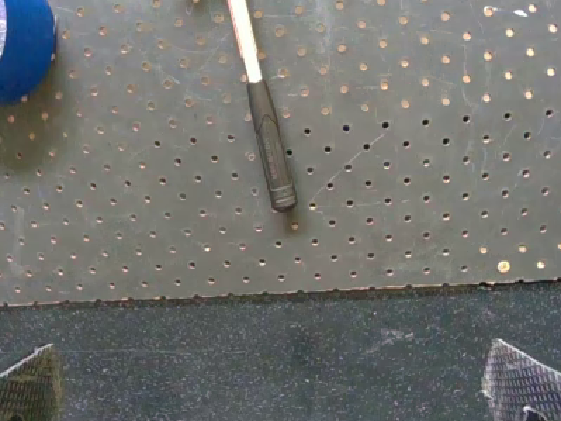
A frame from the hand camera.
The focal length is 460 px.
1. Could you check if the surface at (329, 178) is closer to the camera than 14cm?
no
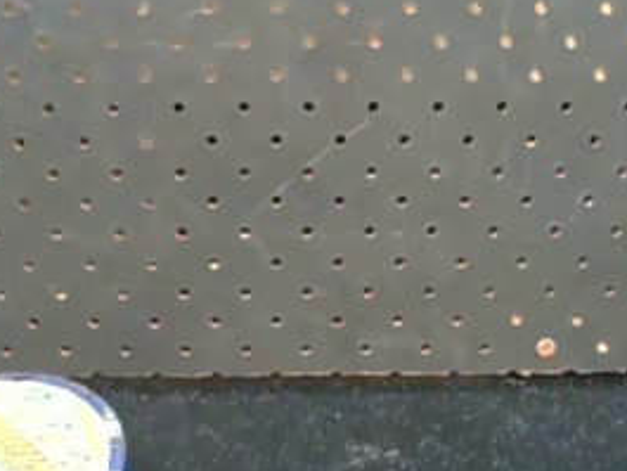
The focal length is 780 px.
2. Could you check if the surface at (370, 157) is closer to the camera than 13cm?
no
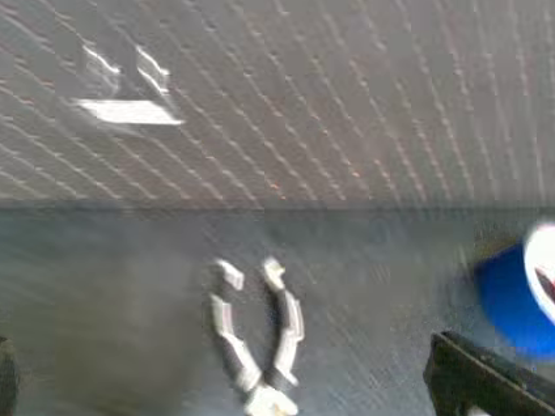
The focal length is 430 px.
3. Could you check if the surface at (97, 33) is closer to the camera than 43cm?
yes
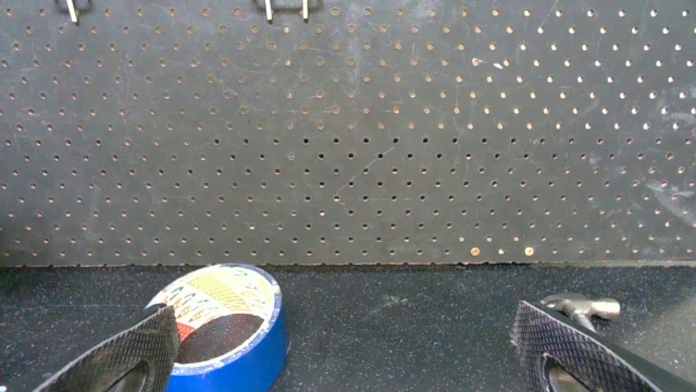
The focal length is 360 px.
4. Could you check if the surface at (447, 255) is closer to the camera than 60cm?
yes
